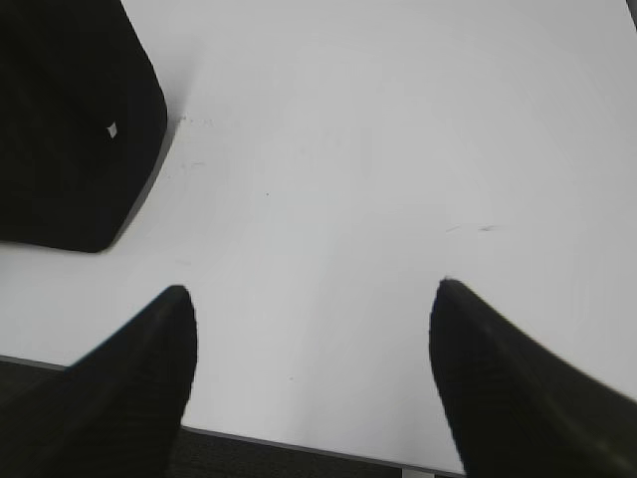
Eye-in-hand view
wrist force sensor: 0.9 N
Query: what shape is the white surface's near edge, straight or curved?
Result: The near edge is straight.
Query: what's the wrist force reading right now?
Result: The wrist force sensor reads 0.9 N.
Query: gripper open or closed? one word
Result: Open
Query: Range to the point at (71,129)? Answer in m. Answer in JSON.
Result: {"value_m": 0.305}
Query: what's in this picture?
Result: A wrist camera view of a white surface with a few scuff marks, a dark object at the top left, and two blurry dark gripper fingers at the bottom.
